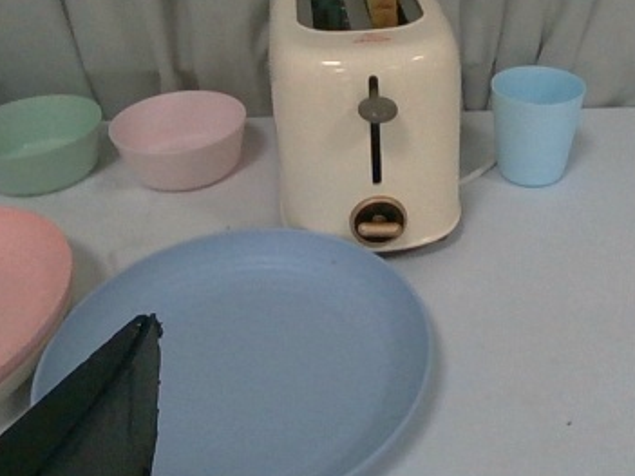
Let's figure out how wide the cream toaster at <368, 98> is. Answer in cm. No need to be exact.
Something like 13cm.
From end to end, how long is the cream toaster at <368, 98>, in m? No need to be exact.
My estimate is 0.18m.
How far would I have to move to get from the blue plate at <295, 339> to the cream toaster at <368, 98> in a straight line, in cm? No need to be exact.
About 16cm, straight-line.
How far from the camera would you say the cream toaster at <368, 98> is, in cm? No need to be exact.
The cream toaster at <368, 98> sits about 45cm away.
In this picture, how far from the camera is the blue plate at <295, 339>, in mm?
Depth: 458mm.
